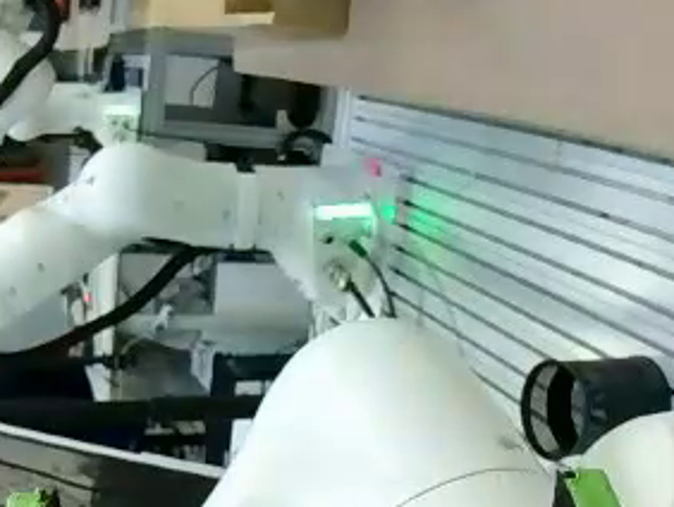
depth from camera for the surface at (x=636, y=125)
About 21.2 in from the camera.

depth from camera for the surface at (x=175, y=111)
About 104.2 in from the camera.

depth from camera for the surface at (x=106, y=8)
About 99.1 in from the camera.

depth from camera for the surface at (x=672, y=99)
About 20.0 in from the camera.

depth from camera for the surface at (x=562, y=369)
About 26.5 in from the camera.

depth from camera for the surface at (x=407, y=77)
About 32.1 in from the camera.

